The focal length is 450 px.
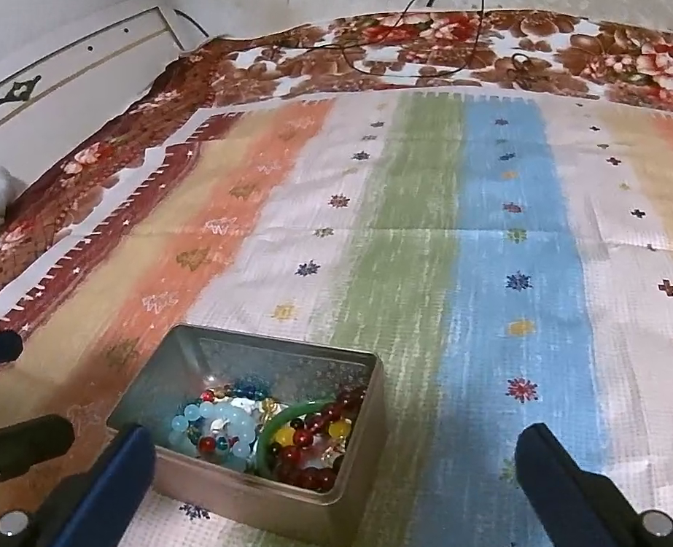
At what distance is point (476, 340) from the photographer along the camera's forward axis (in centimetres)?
31.7

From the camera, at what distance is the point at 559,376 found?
27.7cm

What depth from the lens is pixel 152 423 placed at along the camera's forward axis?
255mm

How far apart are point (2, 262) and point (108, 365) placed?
0.36 m

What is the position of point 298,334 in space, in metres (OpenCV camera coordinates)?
(-0.030, 0.049, 0.357)

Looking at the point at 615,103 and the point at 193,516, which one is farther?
the point at 615,103

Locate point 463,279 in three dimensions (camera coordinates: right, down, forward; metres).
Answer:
(0.108, 0.004, 0.372)

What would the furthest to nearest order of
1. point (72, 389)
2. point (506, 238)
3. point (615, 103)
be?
1. point (615, 103)
2. point (506, 238)
3. point (72, 389)

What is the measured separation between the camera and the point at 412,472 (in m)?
0.24

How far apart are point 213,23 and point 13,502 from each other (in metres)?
1.36

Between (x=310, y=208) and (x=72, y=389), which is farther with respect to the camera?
(x=310, y=208)

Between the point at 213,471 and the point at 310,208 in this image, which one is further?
the point at 310,208

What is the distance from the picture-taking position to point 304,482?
0.818 feet

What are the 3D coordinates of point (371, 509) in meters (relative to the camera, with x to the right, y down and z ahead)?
(0.020, 0.135, 0.231)

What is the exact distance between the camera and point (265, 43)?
108.6 centimetres

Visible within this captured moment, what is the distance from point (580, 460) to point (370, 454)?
0.431ft

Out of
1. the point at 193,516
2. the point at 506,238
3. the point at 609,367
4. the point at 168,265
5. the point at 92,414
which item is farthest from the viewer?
the point at 168,265

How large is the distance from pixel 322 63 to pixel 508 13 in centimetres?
47.3

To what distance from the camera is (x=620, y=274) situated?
33.9 centimetres

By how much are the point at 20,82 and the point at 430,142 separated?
925mm

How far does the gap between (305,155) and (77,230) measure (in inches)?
13.77

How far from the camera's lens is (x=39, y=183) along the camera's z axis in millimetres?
754

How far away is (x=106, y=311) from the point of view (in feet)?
1.36
